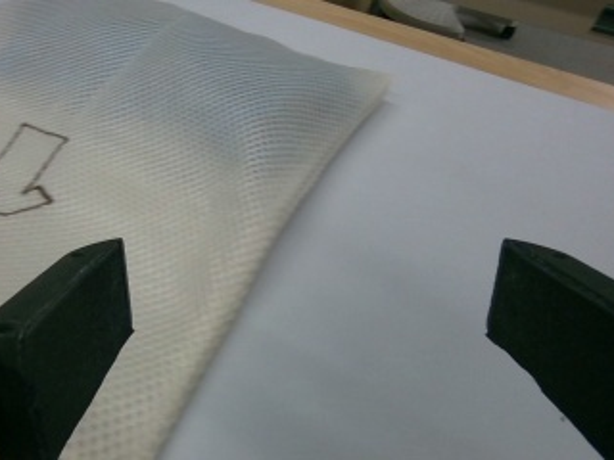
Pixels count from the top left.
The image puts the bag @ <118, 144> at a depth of 22cm.
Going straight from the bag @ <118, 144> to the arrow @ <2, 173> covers 6cm.
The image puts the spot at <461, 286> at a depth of 21cm.
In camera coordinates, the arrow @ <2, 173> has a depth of 21cm.
